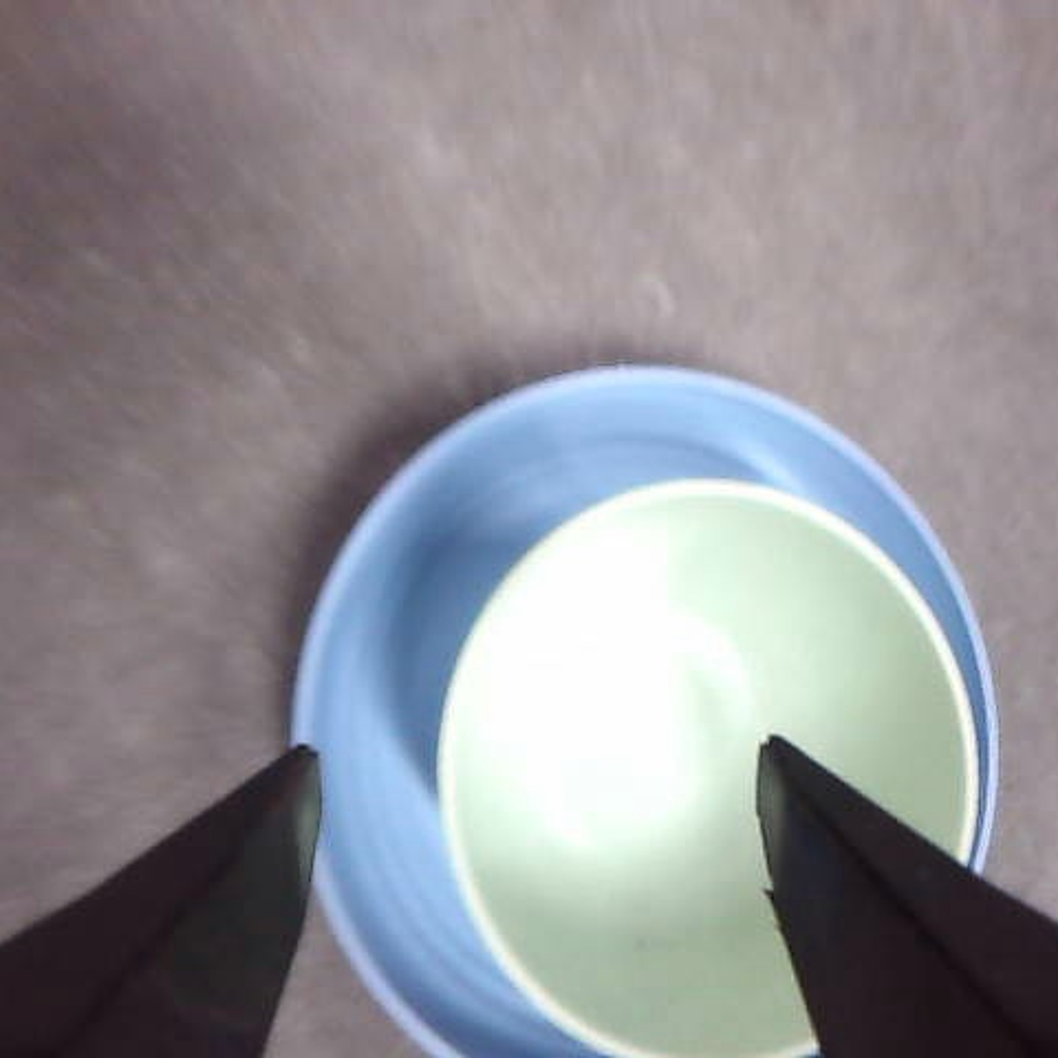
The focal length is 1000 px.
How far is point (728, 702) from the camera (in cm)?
30.2
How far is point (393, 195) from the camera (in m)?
0.30
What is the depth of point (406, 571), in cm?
27.4
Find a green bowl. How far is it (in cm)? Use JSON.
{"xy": [695, 618], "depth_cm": 30.2}
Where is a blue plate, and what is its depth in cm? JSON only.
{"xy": [578, 439], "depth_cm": 29.0}
